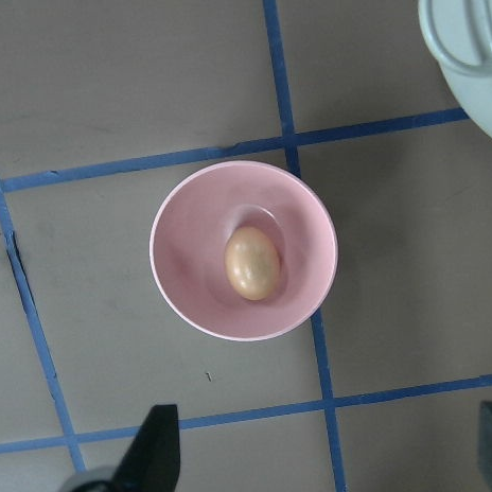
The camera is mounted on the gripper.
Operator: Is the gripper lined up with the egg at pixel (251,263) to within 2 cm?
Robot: no
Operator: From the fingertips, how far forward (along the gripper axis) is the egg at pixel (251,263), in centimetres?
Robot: approximately 21.5 cm
